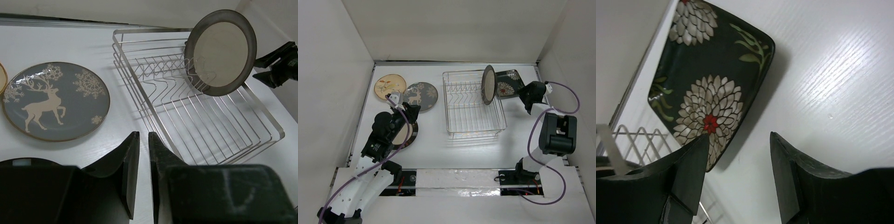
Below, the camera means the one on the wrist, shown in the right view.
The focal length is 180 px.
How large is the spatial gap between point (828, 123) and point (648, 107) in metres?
0.337

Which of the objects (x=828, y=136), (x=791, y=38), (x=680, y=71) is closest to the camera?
(x=828, y=136)

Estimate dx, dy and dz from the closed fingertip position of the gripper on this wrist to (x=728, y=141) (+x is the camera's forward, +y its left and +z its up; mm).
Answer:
(76, 16, -15)

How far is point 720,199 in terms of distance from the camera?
0.265 metres

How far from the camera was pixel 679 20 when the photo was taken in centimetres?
27.8

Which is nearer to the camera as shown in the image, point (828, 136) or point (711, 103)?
point (828, 136)

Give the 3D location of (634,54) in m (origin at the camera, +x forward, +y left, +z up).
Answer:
(0.400, 0.246, 0.129)

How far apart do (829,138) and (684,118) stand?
212 millimetres

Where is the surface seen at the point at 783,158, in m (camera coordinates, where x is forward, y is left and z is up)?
(0.103, -0.021, -0.025)

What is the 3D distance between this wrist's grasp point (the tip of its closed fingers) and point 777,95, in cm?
9.0

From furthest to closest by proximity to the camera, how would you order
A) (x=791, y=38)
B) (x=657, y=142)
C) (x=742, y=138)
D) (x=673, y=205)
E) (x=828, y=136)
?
(x=657, y=142) → (x=742, y=138) → (x=791, y=38) → (x=828, y=136) → (x=673, y=205)

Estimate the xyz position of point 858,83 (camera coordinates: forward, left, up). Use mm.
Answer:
(172, -106, 28)

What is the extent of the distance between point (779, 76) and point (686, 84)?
153mm

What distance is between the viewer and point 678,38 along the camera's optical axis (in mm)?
288

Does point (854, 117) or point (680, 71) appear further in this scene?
point (680, 71)

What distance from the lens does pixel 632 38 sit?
0.374m

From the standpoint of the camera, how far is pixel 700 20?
26.2 centimetres

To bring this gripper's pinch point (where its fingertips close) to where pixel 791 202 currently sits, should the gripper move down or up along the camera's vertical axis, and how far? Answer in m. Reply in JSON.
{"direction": "down", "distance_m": 0.022}

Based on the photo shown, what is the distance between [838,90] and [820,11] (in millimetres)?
86

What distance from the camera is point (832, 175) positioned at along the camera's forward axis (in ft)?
0.217

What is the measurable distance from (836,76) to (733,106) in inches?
4.86

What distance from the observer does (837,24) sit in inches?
7.16

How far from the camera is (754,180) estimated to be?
23.4 centimetres

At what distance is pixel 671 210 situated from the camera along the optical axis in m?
0.077

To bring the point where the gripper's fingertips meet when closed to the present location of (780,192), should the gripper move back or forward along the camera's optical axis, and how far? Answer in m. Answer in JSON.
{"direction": "back", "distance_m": 0.036}

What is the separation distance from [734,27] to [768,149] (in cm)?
15.3

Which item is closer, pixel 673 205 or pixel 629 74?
pixel 673 205
